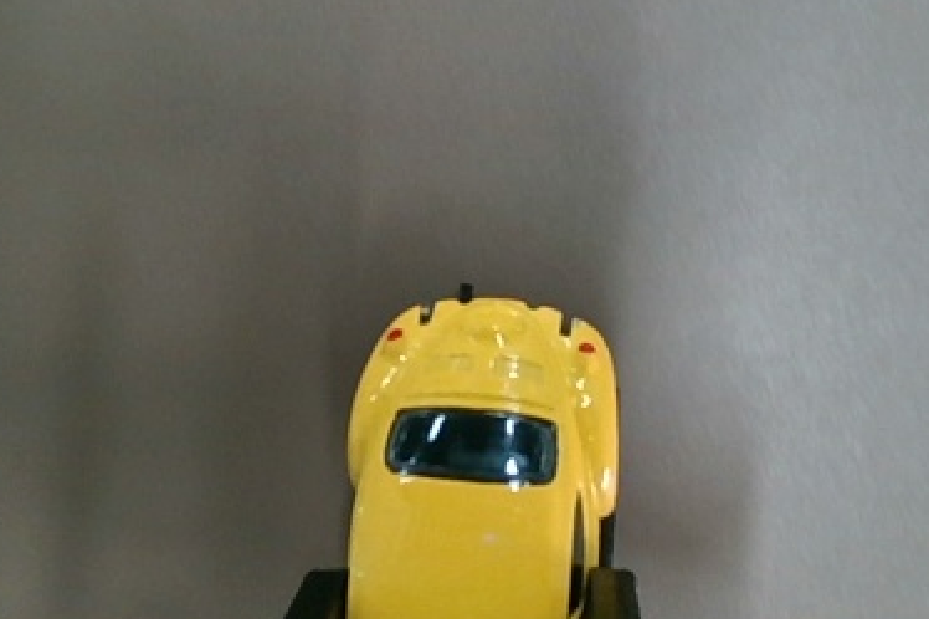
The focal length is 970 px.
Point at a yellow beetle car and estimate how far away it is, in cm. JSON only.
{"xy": [483, 423], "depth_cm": 13.8}
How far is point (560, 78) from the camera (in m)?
0.175
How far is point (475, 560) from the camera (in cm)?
13.6
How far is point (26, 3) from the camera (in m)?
0.180
